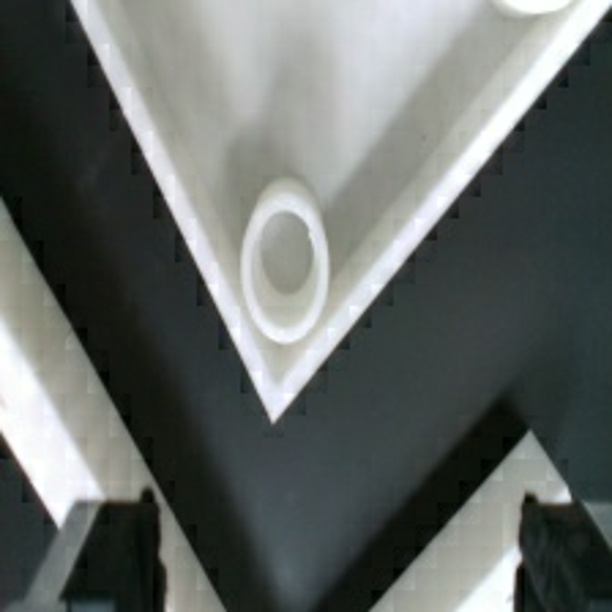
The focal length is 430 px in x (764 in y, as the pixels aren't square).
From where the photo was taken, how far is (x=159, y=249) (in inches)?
7.49

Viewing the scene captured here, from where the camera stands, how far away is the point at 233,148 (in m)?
0.184

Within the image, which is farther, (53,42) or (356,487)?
(356,487)

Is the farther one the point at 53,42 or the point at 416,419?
the point at 416,419

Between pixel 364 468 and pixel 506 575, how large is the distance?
69 mm

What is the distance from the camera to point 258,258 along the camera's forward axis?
192 millimetres

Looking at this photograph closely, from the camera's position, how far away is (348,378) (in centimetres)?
20.1

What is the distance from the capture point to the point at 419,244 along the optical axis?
195 millimetres

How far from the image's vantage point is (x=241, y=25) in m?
0.176

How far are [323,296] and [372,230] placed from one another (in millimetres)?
30

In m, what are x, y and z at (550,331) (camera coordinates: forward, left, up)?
(0.203, -0.113, -0.008)

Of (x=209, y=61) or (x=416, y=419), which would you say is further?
(x=416, y=419)

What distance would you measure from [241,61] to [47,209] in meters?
0.090

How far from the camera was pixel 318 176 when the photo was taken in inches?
7.45

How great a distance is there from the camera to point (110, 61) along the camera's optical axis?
0.532 ft

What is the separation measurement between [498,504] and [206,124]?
169 millimetres

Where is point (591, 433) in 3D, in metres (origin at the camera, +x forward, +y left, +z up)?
(0.214, -0.139, -0.037)
